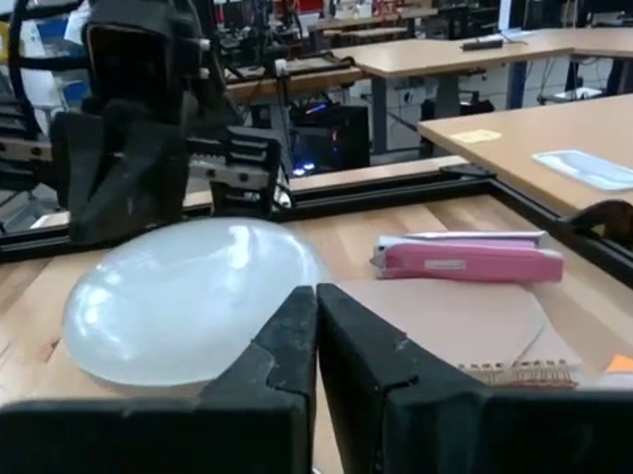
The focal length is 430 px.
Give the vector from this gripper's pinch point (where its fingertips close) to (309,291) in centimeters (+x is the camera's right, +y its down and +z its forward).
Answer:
(-0.2, -0.6, -1.0)

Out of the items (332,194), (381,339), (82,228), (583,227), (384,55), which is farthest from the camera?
(384,55)

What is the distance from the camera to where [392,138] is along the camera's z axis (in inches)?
128.70

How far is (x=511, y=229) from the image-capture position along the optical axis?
514mm

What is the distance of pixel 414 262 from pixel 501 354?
12.3cm

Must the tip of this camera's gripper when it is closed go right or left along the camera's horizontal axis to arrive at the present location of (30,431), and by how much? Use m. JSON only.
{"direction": "left", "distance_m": 0.023}

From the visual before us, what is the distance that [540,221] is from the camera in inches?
20.09

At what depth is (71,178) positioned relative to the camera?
0.197 meters

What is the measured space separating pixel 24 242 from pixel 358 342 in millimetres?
635

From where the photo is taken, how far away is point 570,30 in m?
2.837

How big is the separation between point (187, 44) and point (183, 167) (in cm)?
6.8

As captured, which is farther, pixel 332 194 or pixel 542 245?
pixel 332 194

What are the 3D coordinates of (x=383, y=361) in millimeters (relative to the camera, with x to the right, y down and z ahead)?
(10, 19, 68)

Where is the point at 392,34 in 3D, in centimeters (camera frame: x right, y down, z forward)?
(62.7, -170.2, 366.3)

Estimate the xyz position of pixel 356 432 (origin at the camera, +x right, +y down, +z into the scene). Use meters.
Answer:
(0.007, 0.034, 0.074)

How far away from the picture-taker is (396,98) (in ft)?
12.166

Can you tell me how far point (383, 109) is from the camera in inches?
117.14

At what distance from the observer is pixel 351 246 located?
0.511 metres

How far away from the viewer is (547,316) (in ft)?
1.220

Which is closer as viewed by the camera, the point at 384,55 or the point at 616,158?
the point at 616,158

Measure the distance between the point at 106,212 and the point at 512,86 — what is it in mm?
3415

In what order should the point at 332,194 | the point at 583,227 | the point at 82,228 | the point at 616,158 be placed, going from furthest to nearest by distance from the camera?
1. the point at 616,158
2. the point at 332,194
3. the point at 583,227
4. the point at 82,228

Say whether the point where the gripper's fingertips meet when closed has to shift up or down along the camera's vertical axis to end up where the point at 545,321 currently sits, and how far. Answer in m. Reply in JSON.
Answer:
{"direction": "down", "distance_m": 0.049}

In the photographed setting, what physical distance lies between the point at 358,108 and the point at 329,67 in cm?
47.1

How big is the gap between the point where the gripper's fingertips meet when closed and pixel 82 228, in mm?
121

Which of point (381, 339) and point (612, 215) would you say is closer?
point (381, 339)

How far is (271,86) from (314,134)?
0.528m
